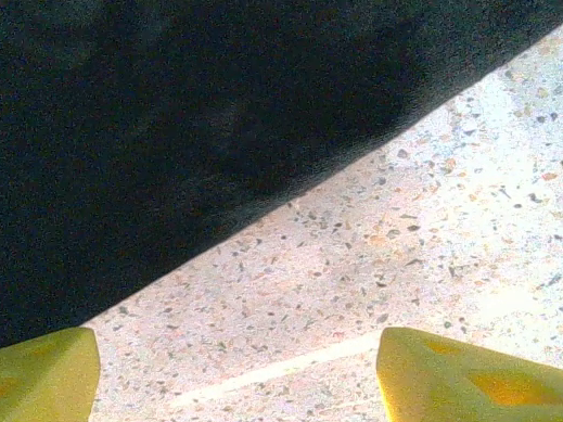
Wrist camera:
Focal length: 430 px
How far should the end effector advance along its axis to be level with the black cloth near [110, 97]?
Close to 0.080 m.
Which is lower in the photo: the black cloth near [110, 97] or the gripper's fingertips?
The gripper's fingertips are lower in the photo.
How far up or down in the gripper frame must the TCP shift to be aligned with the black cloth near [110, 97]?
Move the gripper 0.036 m up.
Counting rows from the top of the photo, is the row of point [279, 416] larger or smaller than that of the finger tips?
The row number is larger for point [279, 416].
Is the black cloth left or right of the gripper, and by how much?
About 0.044 m to the left.
